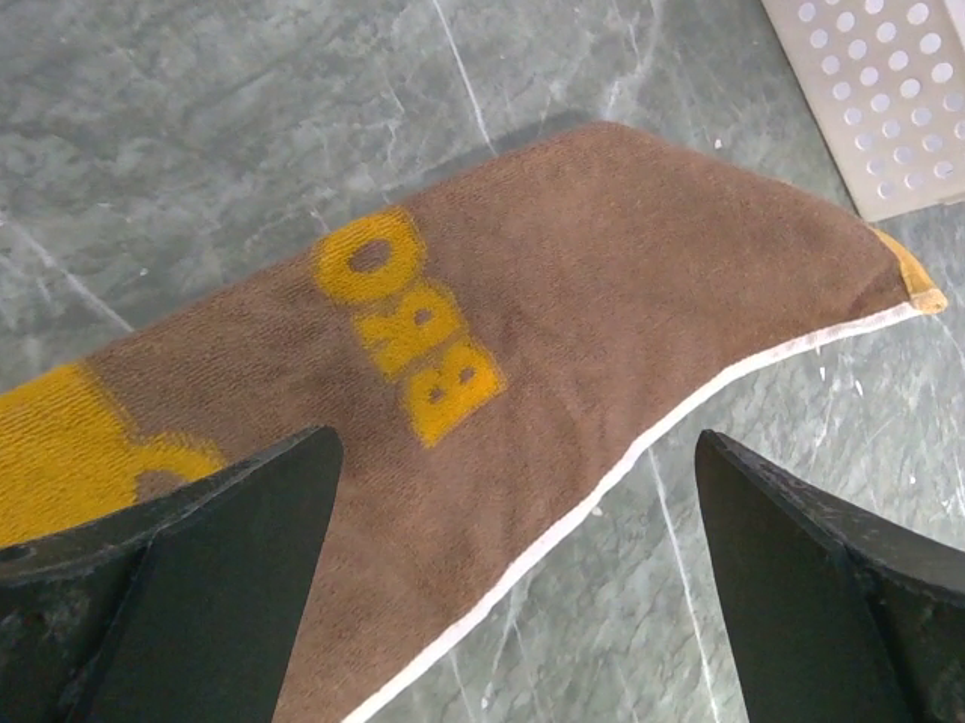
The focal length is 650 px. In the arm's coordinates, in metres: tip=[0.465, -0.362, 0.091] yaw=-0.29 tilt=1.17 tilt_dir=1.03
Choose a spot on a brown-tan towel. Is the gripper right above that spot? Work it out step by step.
Brown-tan towel: pixel (504, 327)
Where the gripper would land: (407, 460)
Gap right in the image ≈ 0.033 m
Gap up in the image ≈ 0.050 m
Image right, in the arm's axes = (cos(yaw), sin(yaw)) = (cos(-0.29), sin(-0.29)) = (0.958, -0.286)
Image up, in the arm's axes = (-sin(yaw), cos(yaw)) = (0.286, 0.958)
Move = gap right × image right + gap up × image up = 0.033 × (0.958, -0.286) + 0.050 × (0.286, 0.958) = (0.046, 0.038) m
New position = tip + move = (0.465, -0.362) + (0.046, 0.038) = (0.511, -0.324) m
Distance to move = √(0.046² + 0.038²) = 0.060 m
Lined up (within 0.02 m)? 0.060 ≥ 0.02, so no
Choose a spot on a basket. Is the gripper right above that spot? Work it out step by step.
Basket: pixel (896, 59)
Where the gripper would land: (407, 460)
Gap right in the image ≈ 0.219 m
Gap up in the image ≈ 0.202 m
Image right, in the arm's axes = (cos(yaw), sin(yaw)) = (cos(-0.29), sin(-0.29)) = (0.958, -0.286)
Image up, in the arm's axes = (-sin(yaw), cos(yaw)) = (0.286, 0.958)
Move = gap right × image right + gap up × image up = 0.219 × (0.958, -0.286) + 0.202 × (0.286, 0.958) = (0.268, 0.131) m
New position = tip + move = (0.465, -0.362) + (0.268, 0.131) = (0.733, -0.231) m
Distance to move = √(0.268² + 0.131²) = 0.298 m
Lined up (within 0.02 m)? 0.298 ≥ 0.02, so no
